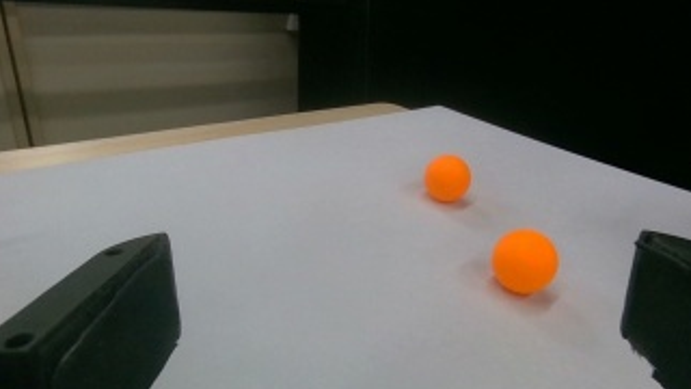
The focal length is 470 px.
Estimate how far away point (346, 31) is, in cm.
137.0
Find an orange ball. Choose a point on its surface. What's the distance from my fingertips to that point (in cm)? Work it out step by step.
Where the fingertips would meet: at (392, 251), depth ≈ 11.4 cm
Orange ball: at (525, 256), depth ≈ 28.1 cm
Forward = object depth - fingertip depth = 28.1 - 11.4 = 16.7 cm
Right of the fingertips ≈ 9.4 cm
Down from the fingertips ≈ 1.4 cm
Straight-line distance = √(forward² + right² + down²) = √(16.7² + 9.4² + 1.4²) = 19.2 cm
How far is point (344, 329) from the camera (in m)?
0.25
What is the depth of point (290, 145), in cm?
48.0
